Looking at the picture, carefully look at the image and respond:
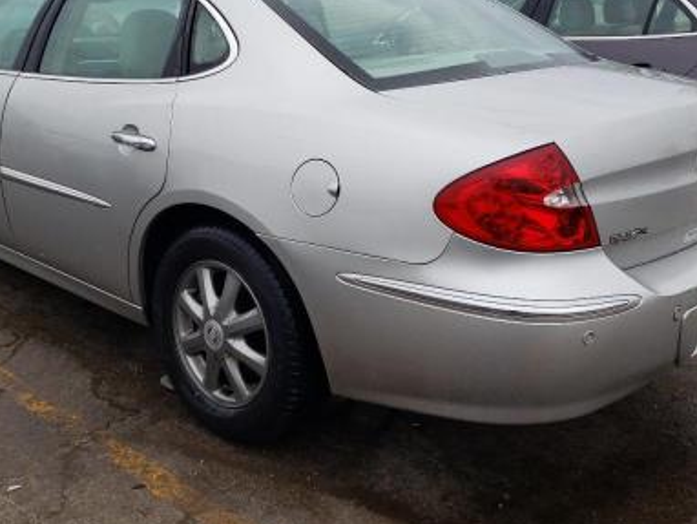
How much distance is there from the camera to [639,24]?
5.38m

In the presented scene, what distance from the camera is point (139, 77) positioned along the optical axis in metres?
3.12

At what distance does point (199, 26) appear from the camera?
302cm

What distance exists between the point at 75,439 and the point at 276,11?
4.97ft

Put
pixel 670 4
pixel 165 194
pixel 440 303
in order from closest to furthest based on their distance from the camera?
pixel 440 303 → pixel 165 194 → pixel 670 4

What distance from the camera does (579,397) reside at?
2.44 metres

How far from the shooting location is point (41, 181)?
133 inches

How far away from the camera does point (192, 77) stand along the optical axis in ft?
9.66

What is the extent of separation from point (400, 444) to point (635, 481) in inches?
28.2

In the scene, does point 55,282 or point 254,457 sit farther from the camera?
point 55,282

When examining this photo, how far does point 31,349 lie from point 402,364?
182 centimetres

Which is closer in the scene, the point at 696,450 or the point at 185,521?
the point at 185,521

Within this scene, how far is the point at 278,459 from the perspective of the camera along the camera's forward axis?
2967mm

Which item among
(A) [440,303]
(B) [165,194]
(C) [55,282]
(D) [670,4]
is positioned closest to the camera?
(A) [440,303]

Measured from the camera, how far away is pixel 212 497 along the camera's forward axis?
2.75 meters

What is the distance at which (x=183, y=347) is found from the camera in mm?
3075

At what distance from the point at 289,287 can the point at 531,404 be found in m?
0.73

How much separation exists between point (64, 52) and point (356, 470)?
1855 mm

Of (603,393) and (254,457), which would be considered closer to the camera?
(603,393)

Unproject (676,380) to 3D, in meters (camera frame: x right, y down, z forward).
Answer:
(1.21, 0.44, 3.65)

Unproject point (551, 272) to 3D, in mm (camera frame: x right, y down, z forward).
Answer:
(492, 24, 2338)

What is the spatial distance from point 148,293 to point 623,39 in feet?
11.3

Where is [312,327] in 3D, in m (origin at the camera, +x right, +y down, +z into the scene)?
(-0.10, 0.18, 2.66)
